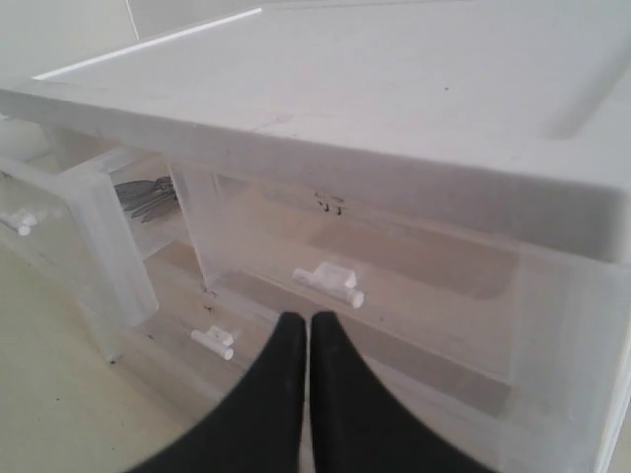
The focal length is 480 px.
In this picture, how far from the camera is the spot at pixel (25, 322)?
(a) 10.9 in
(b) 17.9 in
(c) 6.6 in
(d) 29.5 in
b

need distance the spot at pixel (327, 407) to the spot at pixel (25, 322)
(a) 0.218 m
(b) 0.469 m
b

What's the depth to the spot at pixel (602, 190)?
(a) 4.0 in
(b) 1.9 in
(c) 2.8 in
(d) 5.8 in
a

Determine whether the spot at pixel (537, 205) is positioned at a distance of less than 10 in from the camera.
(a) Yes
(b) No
a

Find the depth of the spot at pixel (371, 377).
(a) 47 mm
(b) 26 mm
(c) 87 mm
c

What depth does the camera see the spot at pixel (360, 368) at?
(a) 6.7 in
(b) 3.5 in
b

